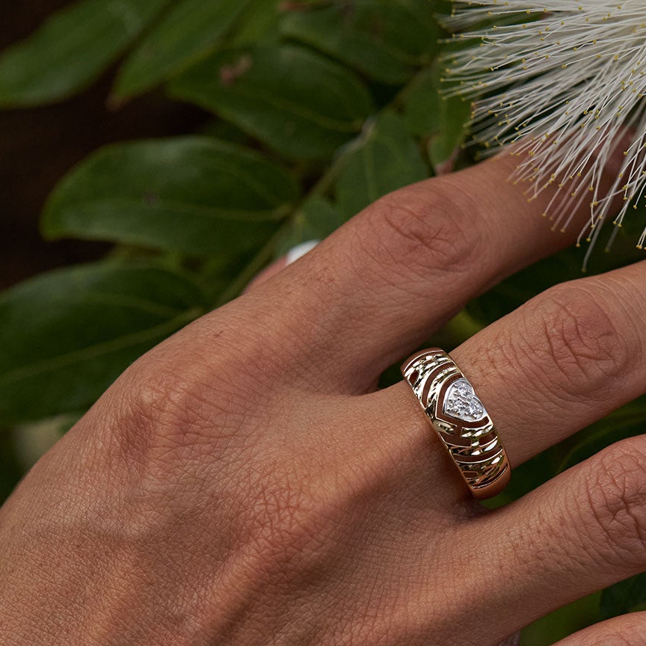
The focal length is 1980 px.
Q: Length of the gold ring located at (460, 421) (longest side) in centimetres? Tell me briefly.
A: The longest visible dimension of the gold ring located at (460, 421) is 2.1 centimetres.
